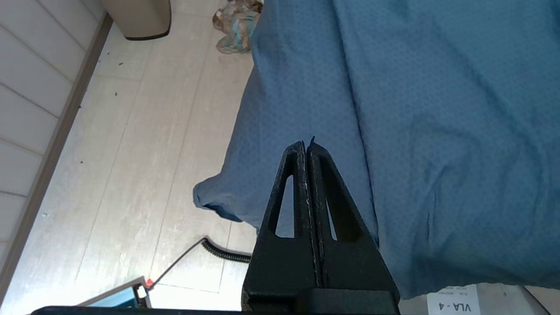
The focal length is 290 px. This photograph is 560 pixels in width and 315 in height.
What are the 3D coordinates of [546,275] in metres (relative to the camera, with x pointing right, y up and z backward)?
(0.326, -0.140, -0.345)

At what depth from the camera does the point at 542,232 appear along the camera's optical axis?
0.998ft

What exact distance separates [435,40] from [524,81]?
0.106 meters

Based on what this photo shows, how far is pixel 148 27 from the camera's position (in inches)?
38.99

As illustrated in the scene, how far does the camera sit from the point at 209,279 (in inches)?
31.96

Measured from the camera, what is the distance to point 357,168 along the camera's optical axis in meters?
0.303

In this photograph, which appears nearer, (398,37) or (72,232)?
(398,37)

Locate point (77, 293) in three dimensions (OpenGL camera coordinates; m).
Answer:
(-0.577, -0.377, -0.801)

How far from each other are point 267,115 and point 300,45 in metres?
0.089

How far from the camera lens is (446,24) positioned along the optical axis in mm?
296

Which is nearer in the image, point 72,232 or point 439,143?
point 439,143

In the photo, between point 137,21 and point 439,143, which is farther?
point 137,21

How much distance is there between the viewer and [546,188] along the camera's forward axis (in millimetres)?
294

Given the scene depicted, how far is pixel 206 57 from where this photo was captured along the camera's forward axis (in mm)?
996

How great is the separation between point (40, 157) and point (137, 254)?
0.458 m

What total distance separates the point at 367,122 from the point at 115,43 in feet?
3.473

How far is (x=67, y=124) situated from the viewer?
92.4cm

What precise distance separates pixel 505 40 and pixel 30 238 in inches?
46.31

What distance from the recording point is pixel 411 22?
0.960 feet

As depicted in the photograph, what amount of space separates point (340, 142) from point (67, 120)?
99.4 centimetres

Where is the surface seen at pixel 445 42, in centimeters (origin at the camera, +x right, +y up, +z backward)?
(17.1, 12.4, -29.2)
